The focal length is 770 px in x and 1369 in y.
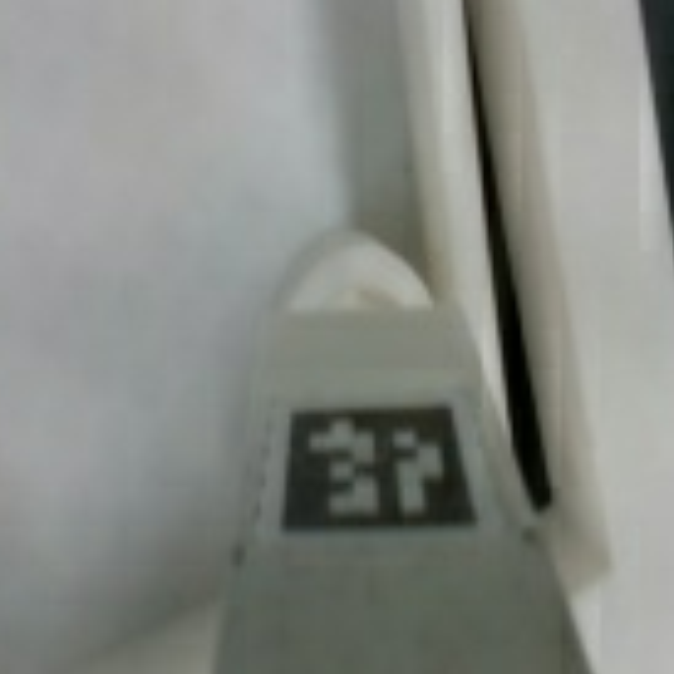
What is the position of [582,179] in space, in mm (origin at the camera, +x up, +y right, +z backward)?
(16, 44, -138)

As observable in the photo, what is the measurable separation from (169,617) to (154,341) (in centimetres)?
3.2

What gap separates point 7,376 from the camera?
154 millimetres

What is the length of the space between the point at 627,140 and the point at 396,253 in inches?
1.82

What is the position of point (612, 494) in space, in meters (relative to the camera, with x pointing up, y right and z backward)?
(-0.016, 0.051, -0.143)

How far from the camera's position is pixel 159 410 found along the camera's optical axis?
0.518 ft

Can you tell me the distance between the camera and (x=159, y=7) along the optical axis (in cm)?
15.3

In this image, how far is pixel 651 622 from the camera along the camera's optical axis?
14.5cm

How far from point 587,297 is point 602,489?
0.066 feet

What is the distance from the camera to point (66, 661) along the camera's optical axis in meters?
0.16

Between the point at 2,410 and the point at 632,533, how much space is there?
0.12m

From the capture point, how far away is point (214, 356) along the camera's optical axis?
15.8cm

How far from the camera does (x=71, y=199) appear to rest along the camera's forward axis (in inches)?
6.04

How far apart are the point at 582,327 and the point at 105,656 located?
101 mm

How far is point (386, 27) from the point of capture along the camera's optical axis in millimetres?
158

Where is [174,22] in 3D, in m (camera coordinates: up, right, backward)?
(0.035, -0.032, -0.153)

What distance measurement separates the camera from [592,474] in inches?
5.60

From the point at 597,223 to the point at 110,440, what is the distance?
9.7 centimetres
